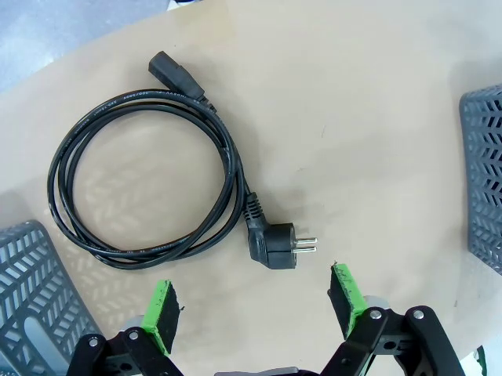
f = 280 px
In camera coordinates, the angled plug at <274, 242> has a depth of 21.1 cm.
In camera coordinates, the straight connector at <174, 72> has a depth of 18.2 cm.
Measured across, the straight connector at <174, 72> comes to 1.6 cm.
